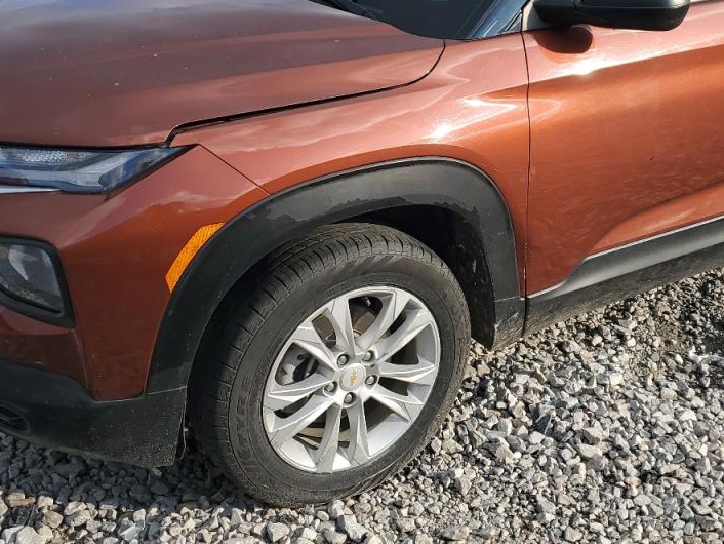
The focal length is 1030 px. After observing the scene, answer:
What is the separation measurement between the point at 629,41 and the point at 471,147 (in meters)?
0.63

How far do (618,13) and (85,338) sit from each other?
5.12 ft

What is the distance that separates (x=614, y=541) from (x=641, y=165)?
3.56 feet

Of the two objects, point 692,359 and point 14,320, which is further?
point 692,359

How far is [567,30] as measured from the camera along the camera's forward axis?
9.26 feet

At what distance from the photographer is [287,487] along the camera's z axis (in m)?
2.85

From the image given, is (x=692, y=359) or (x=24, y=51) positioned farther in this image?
(x=692, y=359)

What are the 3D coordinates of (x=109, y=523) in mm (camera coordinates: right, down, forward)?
(-679, 678, 2948)

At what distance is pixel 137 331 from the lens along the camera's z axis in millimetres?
2467

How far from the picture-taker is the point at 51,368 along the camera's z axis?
2506mm

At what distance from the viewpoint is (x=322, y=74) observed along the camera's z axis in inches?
101

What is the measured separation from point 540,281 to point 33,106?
147cm

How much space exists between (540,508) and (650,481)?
1.18ft

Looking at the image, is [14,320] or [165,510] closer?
[14,320]

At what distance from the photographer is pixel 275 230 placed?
2.48 metres

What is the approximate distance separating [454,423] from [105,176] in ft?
4.71

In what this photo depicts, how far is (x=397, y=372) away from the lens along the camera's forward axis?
9.43 feet

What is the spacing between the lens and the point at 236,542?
2.85 meters

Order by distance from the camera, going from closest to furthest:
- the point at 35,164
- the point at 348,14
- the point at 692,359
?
the point at 35,164, the point at 348,14, the point at 692,359

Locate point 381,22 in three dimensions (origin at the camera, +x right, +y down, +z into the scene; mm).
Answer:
(55, -700, 2861)

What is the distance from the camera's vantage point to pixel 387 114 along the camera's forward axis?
2585 millimetres

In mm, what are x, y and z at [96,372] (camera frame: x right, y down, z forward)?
(-611, 228, 2498)

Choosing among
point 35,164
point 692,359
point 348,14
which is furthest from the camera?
point 692,359
